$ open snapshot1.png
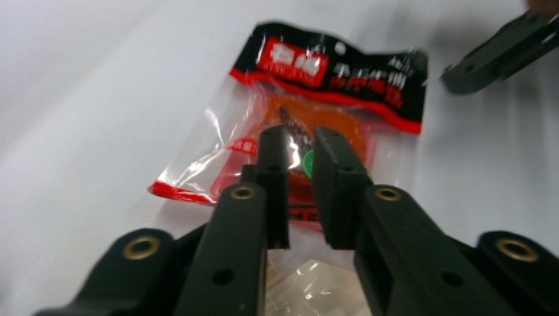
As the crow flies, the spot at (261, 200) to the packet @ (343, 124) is 4.0 inches.
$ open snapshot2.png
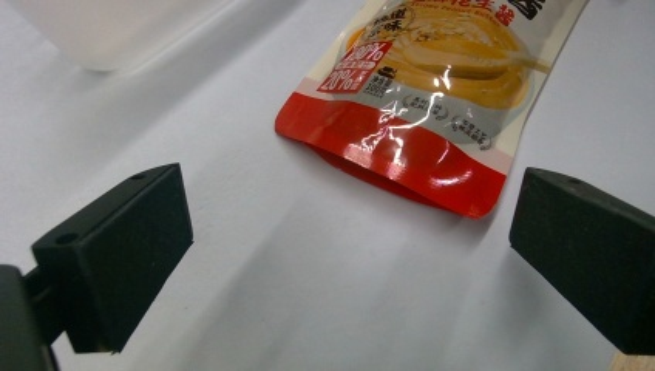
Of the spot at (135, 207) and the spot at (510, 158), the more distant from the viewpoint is the spot at (510, 158).
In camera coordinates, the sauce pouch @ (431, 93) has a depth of 4.8 inches.
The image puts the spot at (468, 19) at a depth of 5.3 inches.
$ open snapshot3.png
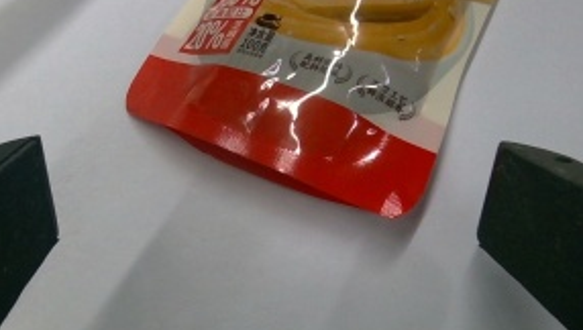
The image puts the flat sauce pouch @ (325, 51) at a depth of 4.7 inches.
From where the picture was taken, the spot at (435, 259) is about 4.5 inches away.
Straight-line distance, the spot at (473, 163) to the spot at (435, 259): 1.1 inches.
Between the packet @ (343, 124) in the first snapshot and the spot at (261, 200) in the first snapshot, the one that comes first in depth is the spot at (261, 200) in the first snapshot.
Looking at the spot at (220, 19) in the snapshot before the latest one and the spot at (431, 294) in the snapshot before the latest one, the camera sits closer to the spot at (431, 294) in the snapshot before the latest one.
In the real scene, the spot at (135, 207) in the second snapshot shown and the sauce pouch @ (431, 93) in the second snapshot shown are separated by 4.0 inches, point to point.
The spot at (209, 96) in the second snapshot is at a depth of 6.3 inches.
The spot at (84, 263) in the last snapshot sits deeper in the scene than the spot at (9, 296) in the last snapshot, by 1.8 inches.
